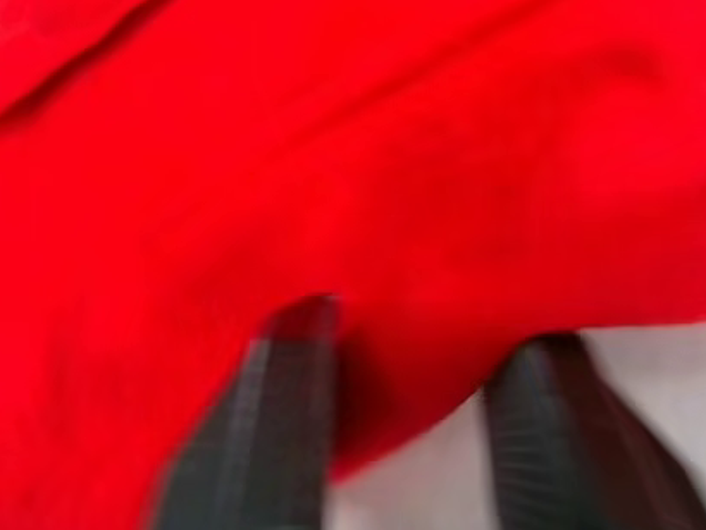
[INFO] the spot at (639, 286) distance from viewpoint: 7.5 cm.
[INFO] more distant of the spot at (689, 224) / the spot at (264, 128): The spot at (264, 128).
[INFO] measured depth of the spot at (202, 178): 12.5 cm.
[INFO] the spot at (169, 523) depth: 6.1 cm.
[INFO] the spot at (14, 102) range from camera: 16.0 cm.
